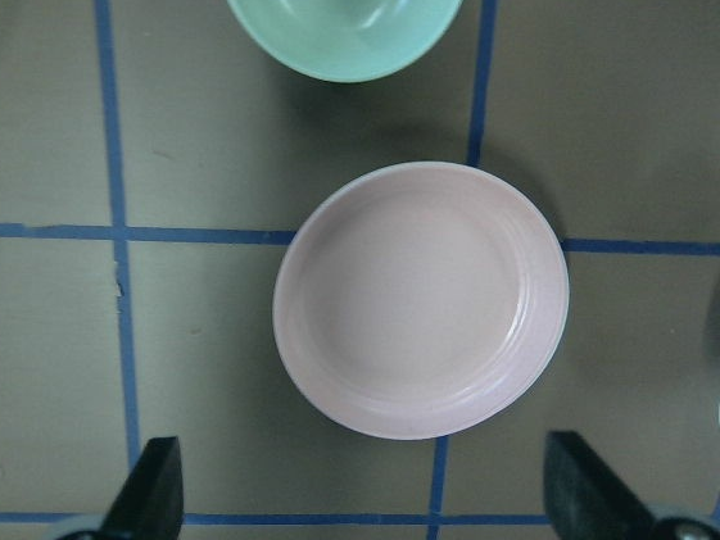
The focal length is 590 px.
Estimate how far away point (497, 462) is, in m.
0.503
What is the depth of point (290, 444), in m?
0.494
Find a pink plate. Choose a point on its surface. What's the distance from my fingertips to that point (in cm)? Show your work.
Where the fingertips would meet: at (358, 447), depth ≈ 16.0 cm
Pink plate: at (421, 303), depth ≈ 45.8 cm
Ahead = object depth - fingertip depth = 45.8 - 16.0 = 29.8 cm
Right of the fingertips ≈ 7.0 cm
Down from the fingertips ≈ -0.3 cm
Straight-line distance = √(ahead² + right² + down²) = √(29.8² + 7.0² + (-0.3)²) = 30.6 cm
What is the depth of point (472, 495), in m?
0.512
